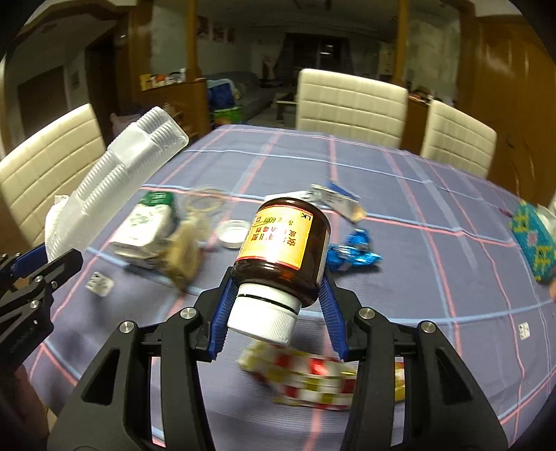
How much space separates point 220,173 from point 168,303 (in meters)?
0.26

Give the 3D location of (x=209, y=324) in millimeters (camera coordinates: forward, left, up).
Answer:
(73, 26, -39)

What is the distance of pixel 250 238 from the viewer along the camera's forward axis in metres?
0.10

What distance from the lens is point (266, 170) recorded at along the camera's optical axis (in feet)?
1.31

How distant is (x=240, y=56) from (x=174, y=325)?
18.903 ft

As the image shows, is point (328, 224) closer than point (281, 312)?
No

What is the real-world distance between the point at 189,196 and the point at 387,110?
70.2cm

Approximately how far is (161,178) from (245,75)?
535.9 cm

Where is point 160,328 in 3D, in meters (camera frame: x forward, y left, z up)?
(0.071, 0.048, -0.044)

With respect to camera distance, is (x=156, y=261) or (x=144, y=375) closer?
(x=144, y=375)

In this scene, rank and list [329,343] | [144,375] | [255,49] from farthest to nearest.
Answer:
[255,49]
[329,343]
[144,375]

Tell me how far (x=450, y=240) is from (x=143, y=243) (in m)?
0.43

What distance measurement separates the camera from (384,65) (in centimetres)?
318.7

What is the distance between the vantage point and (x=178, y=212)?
29.7 cm

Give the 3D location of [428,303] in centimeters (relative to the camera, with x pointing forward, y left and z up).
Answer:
(19.1, -17.6, -9.4)

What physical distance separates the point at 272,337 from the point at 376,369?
4.3cm

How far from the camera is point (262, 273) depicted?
0.282 feet

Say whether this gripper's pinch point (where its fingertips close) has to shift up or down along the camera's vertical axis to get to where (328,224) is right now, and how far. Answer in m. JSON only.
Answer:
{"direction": "up", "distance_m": 0.035}

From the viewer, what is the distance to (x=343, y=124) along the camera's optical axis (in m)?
0.68

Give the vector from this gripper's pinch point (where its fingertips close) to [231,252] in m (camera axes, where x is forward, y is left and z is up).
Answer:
(0.117, 0.055, 0.001)

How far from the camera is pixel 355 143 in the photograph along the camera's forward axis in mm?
554

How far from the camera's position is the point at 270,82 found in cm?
494.1

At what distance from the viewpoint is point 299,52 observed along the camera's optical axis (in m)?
4.41

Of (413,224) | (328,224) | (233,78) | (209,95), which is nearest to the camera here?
(328,224)

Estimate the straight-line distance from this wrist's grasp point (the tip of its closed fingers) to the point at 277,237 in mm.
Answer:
46

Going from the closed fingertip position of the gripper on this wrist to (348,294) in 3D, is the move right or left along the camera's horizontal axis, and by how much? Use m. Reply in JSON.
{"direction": "right", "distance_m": 0.031}

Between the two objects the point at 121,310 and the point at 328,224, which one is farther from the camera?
the point at 121,310
